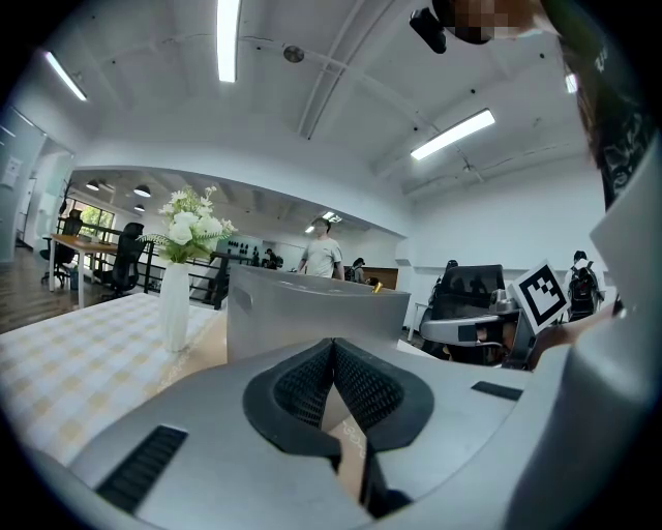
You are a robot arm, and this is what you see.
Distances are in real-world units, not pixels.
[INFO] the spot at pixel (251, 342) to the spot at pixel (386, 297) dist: 20.0 cm
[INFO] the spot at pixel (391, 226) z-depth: 341.6 cm
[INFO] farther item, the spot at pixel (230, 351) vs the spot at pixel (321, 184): The spot at pixel (321, 184)
